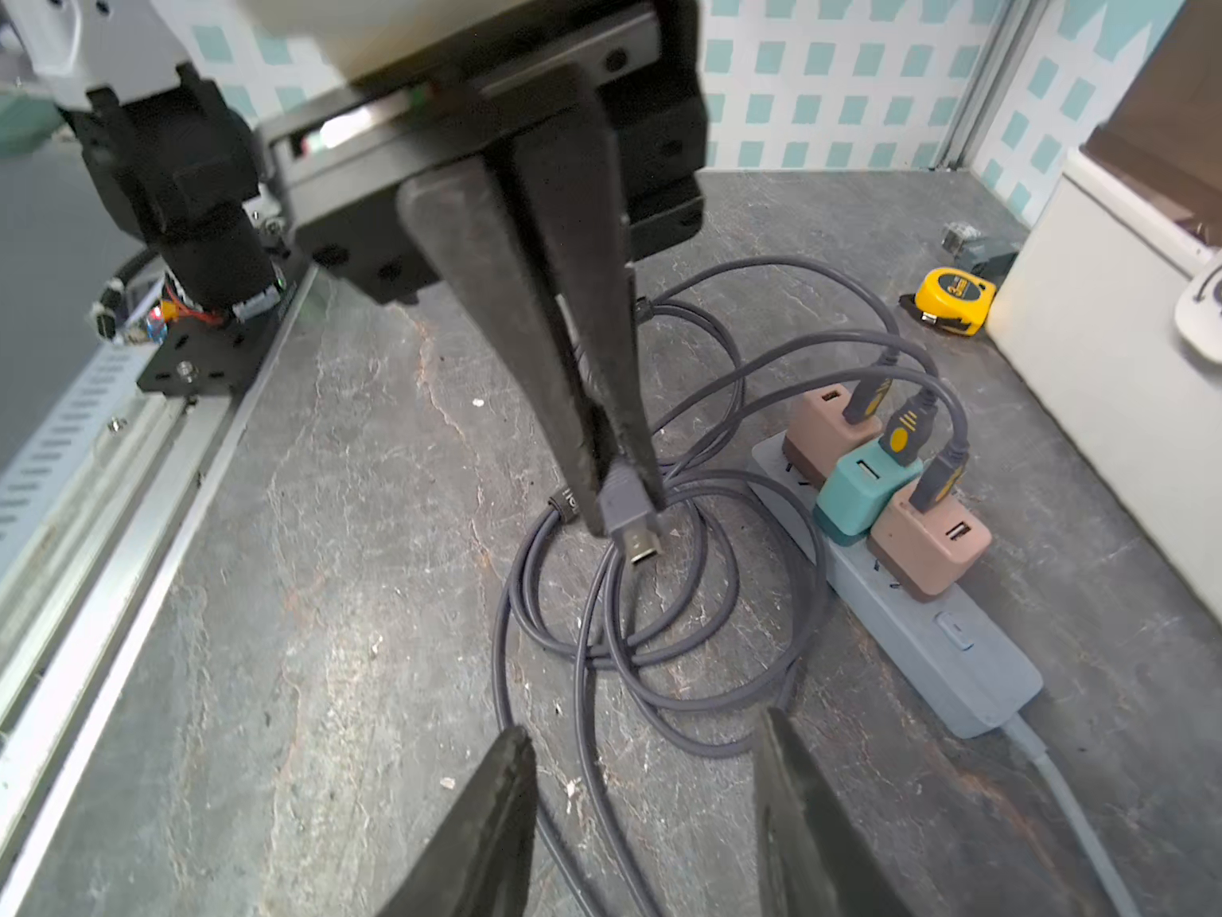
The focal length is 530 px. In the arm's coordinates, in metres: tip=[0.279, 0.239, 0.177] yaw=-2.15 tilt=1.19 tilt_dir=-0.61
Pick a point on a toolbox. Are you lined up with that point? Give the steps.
Toolbox: pixel (1202, 539)
Where the gripper would land, going straight down: (602, 880)
Gap right in the picture: about 0.322 m
Gap up in the picture: about 0.142 m
Picture right, in the arm's axes = (cos(yaw), sin(yaw)) = (cos(-2.15), sin(-2.15)) = (-0.547, -0.837)
Picture up, in the arm's axes = (-sin(yaw), cos(yaw)) = (0.837, -0.547)
Move = gap right * picture right + gap up * picture up = 0.322 * (-0.547, -0.837) + 0.142 * (0.837, -0.547) = (-0.057, -0.347) m
Target = tip + move = (0.279, 0.239) + (-0.057, -0.347) = (0.222, -0.108) m
Length of the move = sqrt((-0.057)^2 + (-0.347)^2) = 0.352 m
Lined up (within 0.02 m)? 0.352 >= 0.02, so no
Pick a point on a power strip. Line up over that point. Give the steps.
Power strip: pixel (945, 653)
Where the gripper would land, going straight down: (602, 880)
Gap right in the picture: about 0.159 m
Gap up in the picture: about 0.082 m
Picture right, in the arm's axes = (cos(yaw), sin(yaw)) = (cos(-2.15), sin(-2.15)) = (-0.547, -0.837)
Picture up, in the arm's axes = (-sin(yaw), cos(yaw)) = (0.837, -0.547)
Move = gap right * picture right + gap up * picture up = 0.159 * (-0.547, -0.837) + 0.082 * (0.837, -0.547) = (-0.018, -0.178) m
Target = tip + move = (0.279, 0.239) + (-0.018, -0.178) = (0.261, 0.061) m
Length of the move = sqrt((-0.018)^2 + (-0.178)^2) = 0.179 m
Lined up before moving (within 0.02 m)? 0.179 >= 0.02, so no
